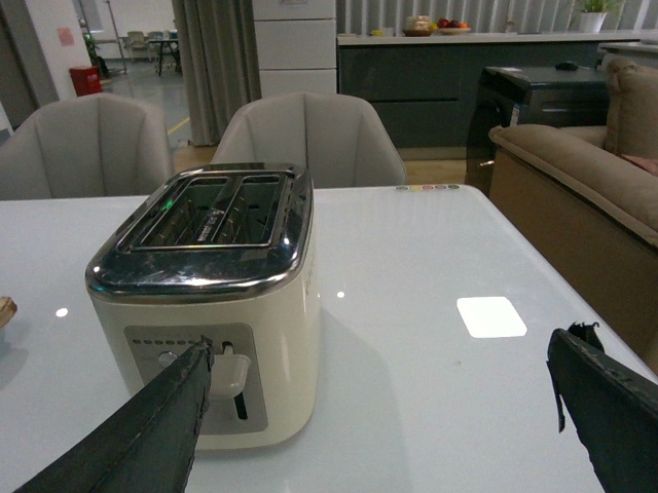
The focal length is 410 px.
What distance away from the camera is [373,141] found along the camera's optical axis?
0.999m

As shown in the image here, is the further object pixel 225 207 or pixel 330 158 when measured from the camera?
pixel 330 158

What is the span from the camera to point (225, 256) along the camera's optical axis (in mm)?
276

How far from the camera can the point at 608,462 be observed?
3.21 inches

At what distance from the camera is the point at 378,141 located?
99.6 cm

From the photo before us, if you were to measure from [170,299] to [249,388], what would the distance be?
90 millimetres

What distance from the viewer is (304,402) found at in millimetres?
338

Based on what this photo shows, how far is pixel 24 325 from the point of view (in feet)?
1.691

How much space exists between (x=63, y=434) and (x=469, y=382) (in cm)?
40.0

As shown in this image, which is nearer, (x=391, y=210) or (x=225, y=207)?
(x=225, y=207)

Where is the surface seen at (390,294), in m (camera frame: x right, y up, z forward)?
(0.080, -0.058, 0.556)

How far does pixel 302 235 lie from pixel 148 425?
0.243 meters

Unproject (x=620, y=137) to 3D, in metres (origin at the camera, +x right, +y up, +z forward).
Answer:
(1.053, 0.416, 1.473)

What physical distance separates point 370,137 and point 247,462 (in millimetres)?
819

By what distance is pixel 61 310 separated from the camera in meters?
0.538

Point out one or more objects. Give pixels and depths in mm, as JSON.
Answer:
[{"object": "white table", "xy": [431, 258], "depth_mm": 635}, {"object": "cream toaster", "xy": [206, 308], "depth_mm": 253}]

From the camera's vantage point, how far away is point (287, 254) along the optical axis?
0.282 meters

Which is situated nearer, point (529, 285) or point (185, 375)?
point (185, 375)
